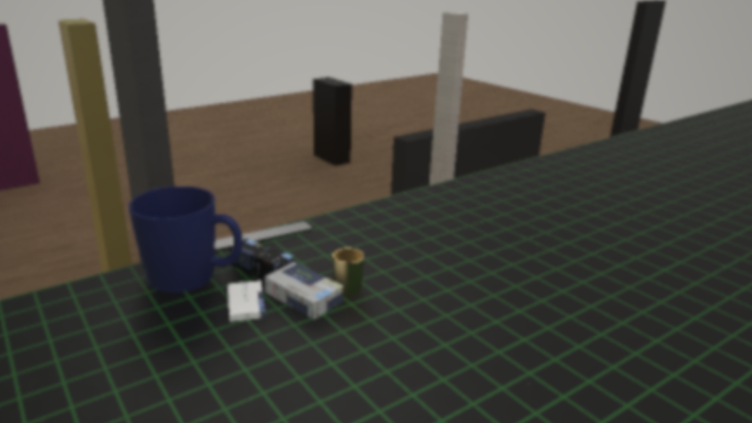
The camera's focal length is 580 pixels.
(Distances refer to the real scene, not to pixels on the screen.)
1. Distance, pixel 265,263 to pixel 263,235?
about 102 millimetres
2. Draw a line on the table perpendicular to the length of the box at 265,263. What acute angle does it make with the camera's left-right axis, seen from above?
about 58 deg
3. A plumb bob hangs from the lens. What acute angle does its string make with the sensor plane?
about 24 deg
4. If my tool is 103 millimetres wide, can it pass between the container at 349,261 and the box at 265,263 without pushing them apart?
no
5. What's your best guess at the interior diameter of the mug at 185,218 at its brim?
about 81 millimetres
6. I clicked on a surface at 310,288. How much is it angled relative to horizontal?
about 1 deg
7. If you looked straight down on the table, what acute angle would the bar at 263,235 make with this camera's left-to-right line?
about 31 deg
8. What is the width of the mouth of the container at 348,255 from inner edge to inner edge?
about 29 millimetres
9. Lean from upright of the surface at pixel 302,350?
about 90 deg
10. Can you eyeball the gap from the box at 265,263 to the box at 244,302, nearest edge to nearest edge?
about 13 millimetres
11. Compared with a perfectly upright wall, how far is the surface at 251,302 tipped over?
about 89 deg
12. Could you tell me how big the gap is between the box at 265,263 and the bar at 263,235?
about 30 millimetres
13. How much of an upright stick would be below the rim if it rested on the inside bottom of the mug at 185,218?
about 84 millimetres
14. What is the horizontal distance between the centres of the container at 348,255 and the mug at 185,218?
about 182 millimetres
